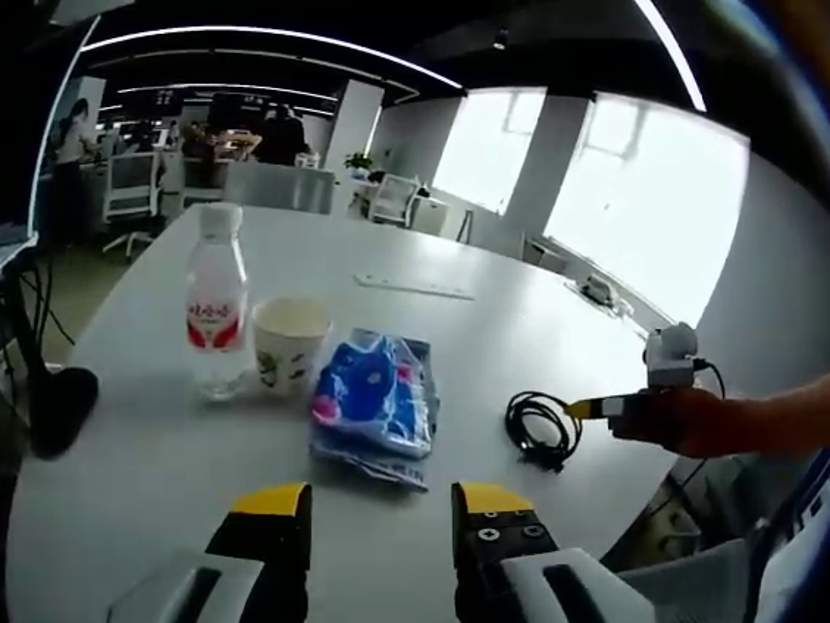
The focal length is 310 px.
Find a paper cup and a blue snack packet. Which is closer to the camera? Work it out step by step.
Paper cup: at (288, 341), depth ≈ 24.7 cm
Blue snack packet: at (373, 394), depth ≈ 30.3 cm
Comparison: 24.7 < 30.3
Closer: paper cup
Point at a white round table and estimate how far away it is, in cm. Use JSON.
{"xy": [138, 470], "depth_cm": 17.5}
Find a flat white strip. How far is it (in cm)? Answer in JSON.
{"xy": [410, 284], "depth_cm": 65.2}
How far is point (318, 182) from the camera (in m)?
1.06
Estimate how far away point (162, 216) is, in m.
2.10
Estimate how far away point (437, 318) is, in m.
0.55
